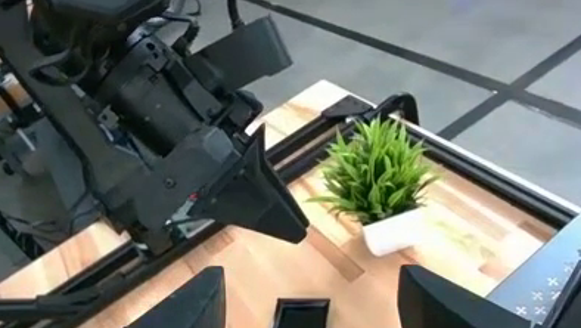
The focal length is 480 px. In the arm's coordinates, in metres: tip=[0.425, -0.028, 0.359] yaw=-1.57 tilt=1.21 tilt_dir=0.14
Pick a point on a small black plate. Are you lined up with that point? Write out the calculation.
Small black plate: pixel (301, 315)
Where the gripper would land if lowered vertically: below the picture
Gap right in the picture ≈ -0.113 m
Gap up in the picture ≈ 0.249 m
Picture right, in the arm's axes = (cos(yaw), sin(yaw)) = (cos(-1.57), sin(-1.57)) = (0.001, -1.000)
Picture up, in the arm's axes = (-sin(yaw), cos(yaw)) = (1.000, 0.001)
Move = gap right × picture right + gap up × picture up = -0.113 × (0.001, -1.000) + 0.249 × (1.000, 0.001) = (0.249, 0.113) m
Target = tip + move = (0.425, -0.028) + (0.249, 0.113) = (0.674, 0.085) m
Length of the move = √(0.249² + 0.113²) = 0.273 m
Lined up (within 0.02 m)? 0.273 ≥ 0.02, so no
